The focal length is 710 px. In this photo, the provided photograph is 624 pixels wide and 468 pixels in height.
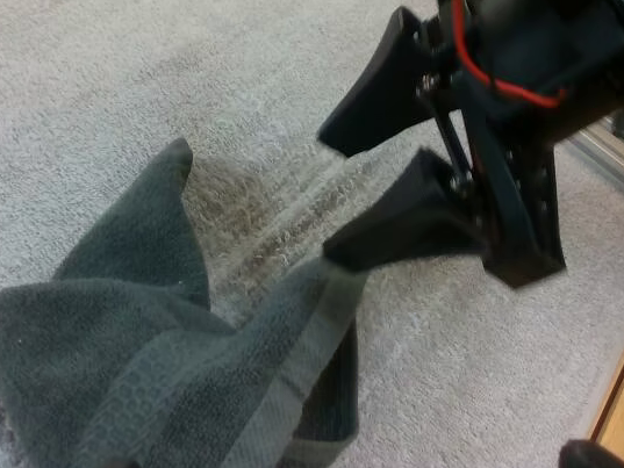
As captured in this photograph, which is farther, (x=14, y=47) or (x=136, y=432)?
(x=14, y=47)

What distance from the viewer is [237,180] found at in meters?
0.386

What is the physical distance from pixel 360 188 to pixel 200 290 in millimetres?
127

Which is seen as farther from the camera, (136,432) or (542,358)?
(542,358)

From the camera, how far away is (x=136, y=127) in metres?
0.379

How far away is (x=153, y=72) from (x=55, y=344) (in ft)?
0.659

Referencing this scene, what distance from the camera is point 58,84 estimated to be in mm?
374

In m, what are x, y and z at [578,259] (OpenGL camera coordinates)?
(0.169, -0.016, -0.450)

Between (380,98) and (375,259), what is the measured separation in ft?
0.236

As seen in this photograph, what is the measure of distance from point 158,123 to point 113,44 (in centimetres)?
5.7

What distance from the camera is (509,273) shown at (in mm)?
231

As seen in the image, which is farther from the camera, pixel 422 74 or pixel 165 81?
pixel 165 81

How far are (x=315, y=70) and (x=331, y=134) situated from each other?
6.11 inches

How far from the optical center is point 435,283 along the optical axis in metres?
0.398

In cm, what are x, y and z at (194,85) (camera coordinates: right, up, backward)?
(-6.8, 8.6, -40.9)

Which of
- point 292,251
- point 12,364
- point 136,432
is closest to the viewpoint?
point 136,432

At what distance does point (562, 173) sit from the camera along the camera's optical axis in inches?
19.24

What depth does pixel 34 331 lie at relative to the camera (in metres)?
0.253

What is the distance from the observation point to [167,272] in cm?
33.5

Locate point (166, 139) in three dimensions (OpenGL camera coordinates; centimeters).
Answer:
(-7.8, 5.1, -38.2)

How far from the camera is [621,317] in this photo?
437mm

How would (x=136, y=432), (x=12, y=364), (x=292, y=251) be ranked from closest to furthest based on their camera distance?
(x=136, y=432) < (x=12, y=364) < (x=292, y=251)

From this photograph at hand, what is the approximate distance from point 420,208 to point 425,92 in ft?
0.197
